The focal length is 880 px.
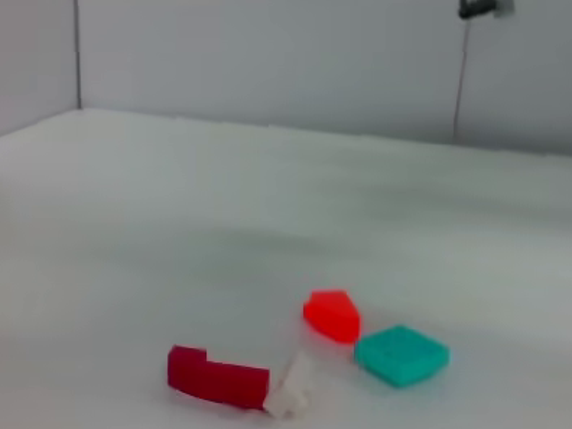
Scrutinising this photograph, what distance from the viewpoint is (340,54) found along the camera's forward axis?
869mm

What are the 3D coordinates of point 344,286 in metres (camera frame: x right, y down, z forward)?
(0.034, 0.042, 0.511)

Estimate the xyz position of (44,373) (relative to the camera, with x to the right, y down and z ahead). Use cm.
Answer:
(-11.0, 7.3, 39.9)

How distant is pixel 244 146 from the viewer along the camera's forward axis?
808 mm

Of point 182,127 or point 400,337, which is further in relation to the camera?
point 182,127

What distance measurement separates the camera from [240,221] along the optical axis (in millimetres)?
611

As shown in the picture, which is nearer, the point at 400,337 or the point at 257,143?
the point at 400,337

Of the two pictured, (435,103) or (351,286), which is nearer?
(351,286)

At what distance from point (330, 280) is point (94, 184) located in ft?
0.816

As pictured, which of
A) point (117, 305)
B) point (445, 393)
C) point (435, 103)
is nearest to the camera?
point (445, 393)

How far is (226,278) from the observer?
20.25 inches

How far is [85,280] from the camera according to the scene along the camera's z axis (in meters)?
0.503

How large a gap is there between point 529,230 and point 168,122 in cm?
41.3

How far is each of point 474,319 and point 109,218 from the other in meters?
0.264

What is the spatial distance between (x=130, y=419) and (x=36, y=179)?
14.26 inches

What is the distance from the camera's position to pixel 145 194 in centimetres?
66.3

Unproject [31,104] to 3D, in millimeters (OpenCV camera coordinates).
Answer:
(-248, -107, 853)

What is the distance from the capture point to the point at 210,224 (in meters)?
0.602

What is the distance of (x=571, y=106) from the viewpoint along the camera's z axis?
84.0 centimetres

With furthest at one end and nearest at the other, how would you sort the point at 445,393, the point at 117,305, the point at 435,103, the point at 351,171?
the point at 435,103 > the point at 351,171 > the point at 117,305 > the point at 445,393

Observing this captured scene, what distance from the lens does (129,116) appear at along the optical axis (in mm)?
916

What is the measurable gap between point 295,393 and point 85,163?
1.386 feet

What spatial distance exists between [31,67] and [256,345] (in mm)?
514
